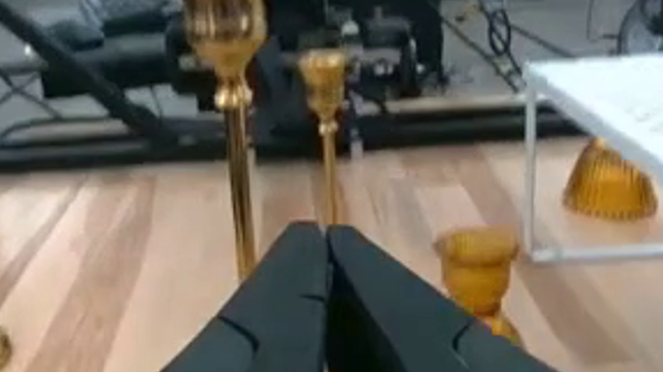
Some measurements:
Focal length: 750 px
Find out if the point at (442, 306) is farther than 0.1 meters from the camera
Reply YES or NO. NO
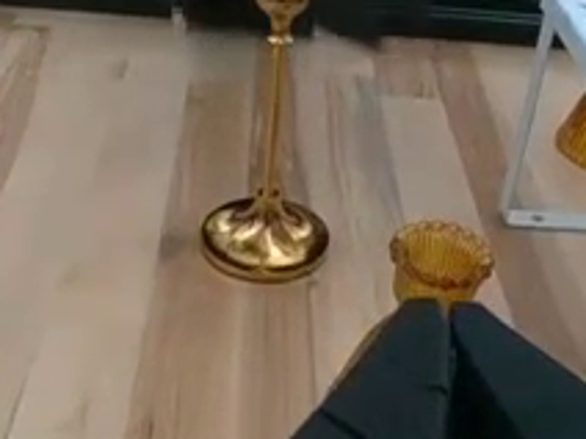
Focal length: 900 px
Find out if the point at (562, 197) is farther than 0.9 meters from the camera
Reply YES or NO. NO
